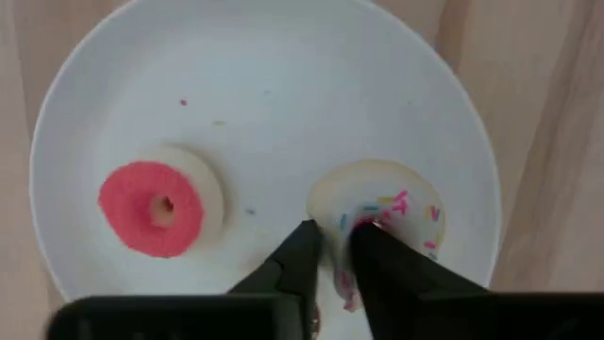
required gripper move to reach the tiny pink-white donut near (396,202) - right: 2.1 cm; up: 1.1 cm; back: 0.4 cm
